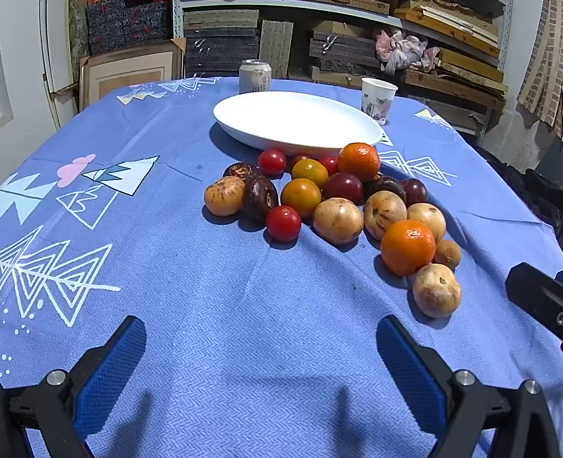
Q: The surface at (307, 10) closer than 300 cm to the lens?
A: yes
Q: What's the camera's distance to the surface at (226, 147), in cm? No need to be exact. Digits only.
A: 37
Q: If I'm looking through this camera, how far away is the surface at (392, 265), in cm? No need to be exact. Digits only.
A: 21
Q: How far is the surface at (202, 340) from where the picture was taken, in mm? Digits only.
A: 166
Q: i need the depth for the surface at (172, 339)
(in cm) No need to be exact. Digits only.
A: 16
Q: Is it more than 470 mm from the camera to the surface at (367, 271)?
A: no
